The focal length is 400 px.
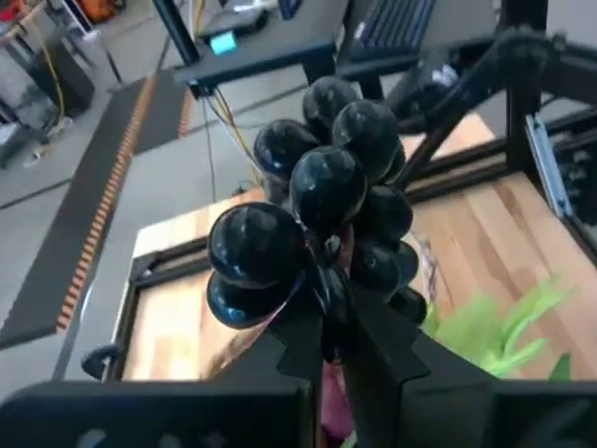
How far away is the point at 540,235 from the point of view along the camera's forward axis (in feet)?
1.967

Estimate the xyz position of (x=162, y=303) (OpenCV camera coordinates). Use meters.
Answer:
(-0.264, 0.153, 0.775)

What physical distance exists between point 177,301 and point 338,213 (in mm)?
716

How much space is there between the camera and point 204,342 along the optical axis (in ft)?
2.221

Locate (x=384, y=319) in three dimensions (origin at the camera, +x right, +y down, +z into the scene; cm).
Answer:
(1.7, 1.9, 7.9)

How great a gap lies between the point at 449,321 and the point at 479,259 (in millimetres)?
124

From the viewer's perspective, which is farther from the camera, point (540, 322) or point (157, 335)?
point (157, 335)

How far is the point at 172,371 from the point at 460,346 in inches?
17.66

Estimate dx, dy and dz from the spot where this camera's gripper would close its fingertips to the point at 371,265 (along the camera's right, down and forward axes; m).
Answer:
(0.012, -0.008, 0.008)

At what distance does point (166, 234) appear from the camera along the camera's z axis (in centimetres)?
90.4

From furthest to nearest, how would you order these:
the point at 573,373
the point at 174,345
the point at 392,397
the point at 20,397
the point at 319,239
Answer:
the point at 174,345, the point at 573,373, the point at 319,239, the point at 392,397, the point at 20,397

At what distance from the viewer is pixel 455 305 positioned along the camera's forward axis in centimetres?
57.0

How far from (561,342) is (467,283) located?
0.447ft

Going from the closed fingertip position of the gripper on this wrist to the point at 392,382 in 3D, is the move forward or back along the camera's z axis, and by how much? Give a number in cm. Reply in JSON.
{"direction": "back", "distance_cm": 4.9}

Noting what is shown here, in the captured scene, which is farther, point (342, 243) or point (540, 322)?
point (540, 322)

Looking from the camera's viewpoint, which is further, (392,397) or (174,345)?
(174,345)

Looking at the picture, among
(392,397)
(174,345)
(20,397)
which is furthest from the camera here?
(174,345)

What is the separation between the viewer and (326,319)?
0.289 ft

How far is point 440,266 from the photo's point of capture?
622 millimetres

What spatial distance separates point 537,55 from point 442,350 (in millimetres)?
432

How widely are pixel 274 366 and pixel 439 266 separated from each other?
0.606 metres

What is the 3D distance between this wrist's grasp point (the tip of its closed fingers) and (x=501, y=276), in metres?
0.548

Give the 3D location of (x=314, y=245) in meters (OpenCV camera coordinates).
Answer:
(0.004, 0.006, 0.103)

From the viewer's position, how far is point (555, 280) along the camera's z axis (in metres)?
0.538

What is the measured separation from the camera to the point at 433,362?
63 millimetres

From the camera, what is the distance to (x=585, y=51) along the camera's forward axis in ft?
1.265

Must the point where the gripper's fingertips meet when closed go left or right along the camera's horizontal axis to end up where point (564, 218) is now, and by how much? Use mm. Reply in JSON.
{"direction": "right", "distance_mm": 389}
